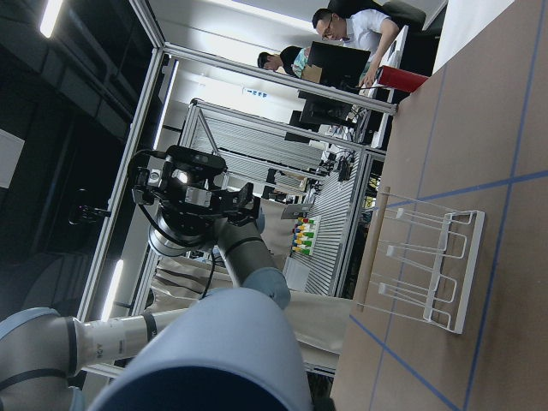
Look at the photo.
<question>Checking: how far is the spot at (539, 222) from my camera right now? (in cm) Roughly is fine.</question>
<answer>approximately 58 centimetres</answer>
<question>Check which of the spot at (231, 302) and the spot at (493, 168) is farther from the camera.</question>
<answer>the spot at (493, 168)</answer>
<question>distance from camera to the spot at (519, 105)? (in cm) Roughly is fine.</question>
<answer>approximately 70 centimetres</answer>
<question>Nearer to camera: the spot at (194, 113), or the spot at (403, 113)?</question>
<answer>the spot at (403, 113)</answer>
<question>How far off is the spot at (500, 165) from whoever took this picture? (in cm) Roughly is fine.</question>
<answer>approximately 72 centimetres</answer>
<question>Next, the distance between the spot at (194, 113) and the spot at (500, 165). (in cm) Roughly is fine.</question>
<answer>approximately 171 centimetres</answer>
